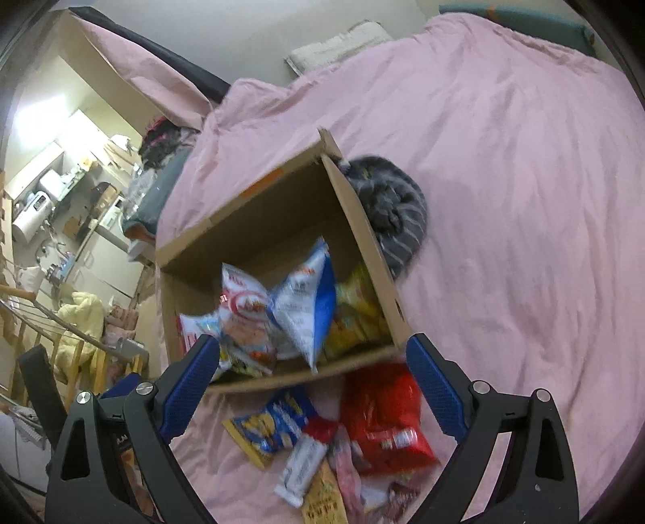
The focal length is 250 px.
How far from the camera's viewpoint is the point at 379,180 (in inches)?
11.50

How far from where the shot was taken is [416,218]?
0.869ft

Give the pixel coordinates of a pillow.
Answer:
(338,45)

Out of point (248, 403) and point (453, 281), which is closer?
point (453, 281)

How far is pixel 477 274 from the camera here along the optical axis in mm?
215

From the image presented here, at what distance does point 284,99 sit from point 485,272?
0.91 meters

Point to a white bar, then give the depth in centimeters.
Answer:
[300,468], 17.9 centimeters

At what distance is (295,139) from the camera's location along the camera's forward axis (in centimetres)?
63.2

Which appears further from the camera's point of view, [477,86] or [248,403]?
[477,86]

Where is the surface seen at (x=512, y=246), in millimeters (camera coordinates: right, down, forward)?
(212, -23, 201)

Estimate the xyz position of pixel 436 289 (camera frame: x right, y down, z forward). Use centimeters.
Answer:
(13.0, 2.2, 23.7)

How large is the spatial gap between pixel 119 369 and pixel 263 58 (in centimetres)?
227.7

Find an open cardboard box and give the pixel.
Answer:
[363, 225]

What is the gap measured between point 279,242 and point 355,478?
29.5cm

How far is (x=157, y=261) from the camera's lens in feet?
1.04

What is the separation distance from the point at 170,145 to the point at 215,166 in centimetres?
35.0

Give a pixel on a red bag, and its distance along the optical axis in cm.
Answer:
(383, 419), 16.4 cm

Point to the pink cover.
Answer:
(524, 201)

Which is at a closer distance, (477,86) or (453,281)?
(453,281)

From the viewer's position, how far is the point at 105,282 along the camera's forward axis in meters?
1.83

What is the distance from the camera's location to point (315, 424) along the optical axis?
211mm

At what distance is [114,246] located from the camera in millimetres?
2037
